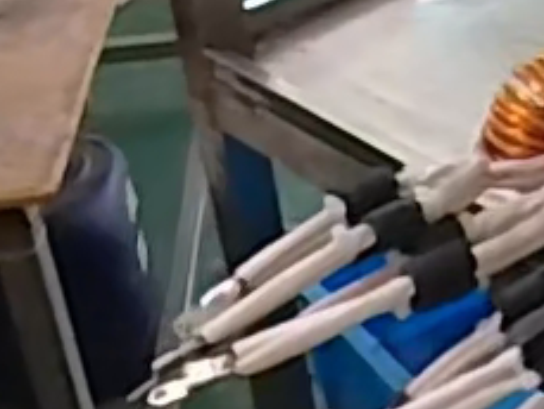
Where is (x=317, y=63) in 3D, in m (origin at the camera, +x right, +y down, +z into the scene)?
(0.031, -0.098, 0.919)

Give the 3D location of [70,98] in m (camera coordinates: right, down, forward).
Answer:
(-0.193, -0.102, 1.285)

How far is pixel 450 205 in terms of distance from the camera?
2.125 ft

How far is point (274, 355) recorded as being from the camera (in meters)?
0.58

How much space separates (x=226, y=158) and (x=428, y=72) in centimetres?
16.8

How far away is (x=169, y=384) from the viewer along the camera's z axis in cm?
58.3

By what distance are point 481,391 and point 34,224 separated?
0.77 metres

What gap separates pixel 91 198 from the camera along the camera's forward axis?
77.20 inches

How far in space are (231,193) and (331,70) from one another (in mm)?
129

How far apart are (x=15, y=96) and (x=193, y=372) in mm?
832

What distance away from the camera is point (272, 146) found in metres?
0.88

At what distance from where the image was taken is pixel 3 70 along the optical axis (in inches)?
55.61

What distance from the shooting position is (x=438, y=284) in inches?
23.46

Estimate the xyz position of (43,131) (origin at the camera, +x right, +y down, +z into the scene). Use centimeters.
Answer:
(-21.0, -6.7, 124.1)

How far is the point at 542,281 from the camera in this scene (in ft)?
1.95

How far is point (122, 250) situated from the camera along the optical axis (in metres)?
2.03
